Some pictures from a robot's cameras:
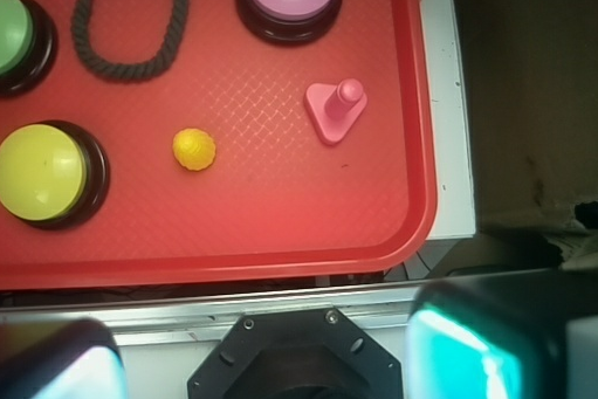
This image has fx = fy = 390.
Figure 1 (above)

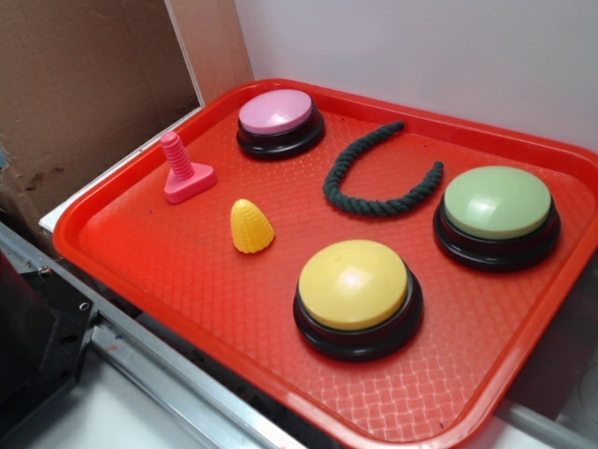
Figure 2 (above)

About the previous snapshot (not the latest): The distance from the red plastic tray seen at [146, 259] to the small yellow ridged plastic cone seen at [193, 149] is 9 centimetres.
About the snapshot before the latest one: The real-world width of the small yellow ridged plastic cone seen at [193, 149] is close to 3 centimetres.
